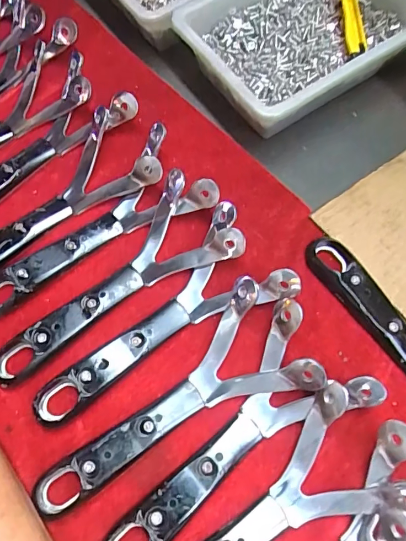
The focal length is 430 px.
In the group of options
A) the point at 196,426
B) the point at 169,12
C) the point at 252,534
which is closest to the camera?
the point at 252,534

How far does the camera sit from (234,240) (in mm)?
311

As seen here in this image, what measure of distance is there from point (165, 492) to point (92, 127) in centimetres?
30.1

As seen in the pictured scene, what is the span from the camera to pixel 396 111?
399mm

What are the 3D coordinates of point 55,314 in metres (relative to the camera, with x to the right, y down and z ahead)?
(-0.108, 0.033, 0.314)

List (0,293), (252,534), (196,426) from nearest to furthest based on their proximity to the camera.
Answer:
(252,534) → (196,426) → (0,293)

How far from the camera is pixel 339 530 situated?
10.47 inches

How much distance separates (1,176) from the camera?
35.9 centimetres

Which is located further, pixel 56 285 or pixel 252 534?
pixel 56 285

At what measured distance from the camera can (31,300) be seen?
0.326 metres

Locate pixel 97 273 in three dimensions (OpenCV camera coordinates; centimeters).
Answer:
(-8.4, 0.2, 34.0)

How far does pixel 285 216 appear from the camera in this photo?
0.353 meters

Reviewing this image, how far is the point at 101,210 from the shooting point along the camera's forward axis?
35.8 cm

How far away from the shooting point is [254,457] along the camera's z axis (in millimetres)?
287

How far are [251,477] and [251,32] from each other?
381 mm

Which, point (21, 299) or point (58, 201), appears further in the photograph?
point (58, 201)

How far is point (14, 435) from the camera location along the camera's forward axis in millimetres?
294

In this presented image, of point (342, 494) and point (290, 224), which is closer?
point (342, 494)

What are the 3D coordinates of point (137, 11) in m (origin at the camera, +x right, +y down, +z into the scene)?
(-0.059, -0.235, 0.388)

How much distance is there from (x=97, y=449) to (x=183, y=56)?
36.7 centimetres

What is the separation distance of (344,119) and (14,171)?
0.298 meters

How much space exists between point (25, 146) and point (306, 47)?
0.273 metres

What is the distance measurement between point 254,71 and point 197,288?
207 mm
